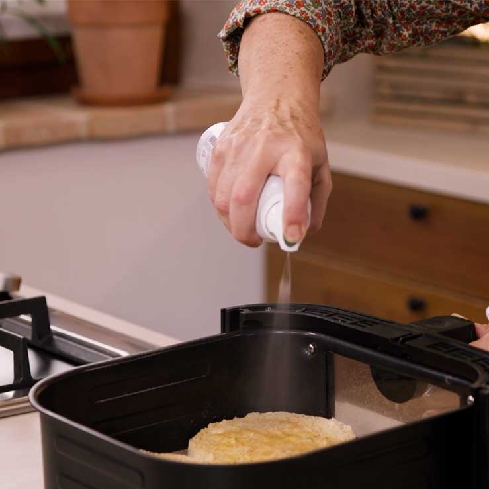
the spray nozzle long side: 6cm.
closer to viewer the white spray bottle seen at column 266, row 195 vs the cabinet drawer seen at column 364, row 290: The white spray bottle.
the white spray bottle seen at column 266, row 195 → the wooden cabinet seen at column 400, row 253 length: 129cm.
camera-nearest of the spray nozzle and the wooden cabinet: The spray nozzle.
